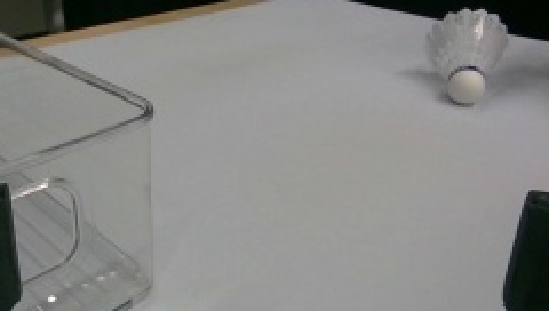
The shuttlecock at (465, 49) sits 42 cm from the camera.
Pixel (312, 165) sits 30 cm from the camera.
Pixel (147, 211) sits 17 cm from the camera.
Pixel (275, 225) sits 24 cm from the camera.
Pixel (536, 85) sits 47 cm from the camera.
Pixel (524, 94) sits 45 cm from the camera.
